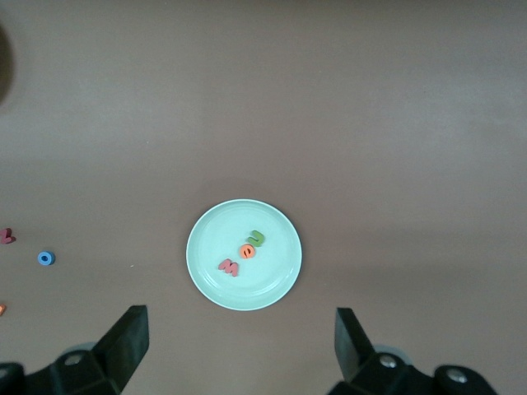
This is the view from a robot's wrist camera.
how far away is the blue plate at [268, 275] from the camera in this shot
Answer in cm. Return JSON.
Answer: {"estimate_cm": 57.2}
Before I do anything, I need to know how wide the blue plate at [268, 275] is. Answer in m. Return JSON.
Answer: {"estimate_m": 0.198}
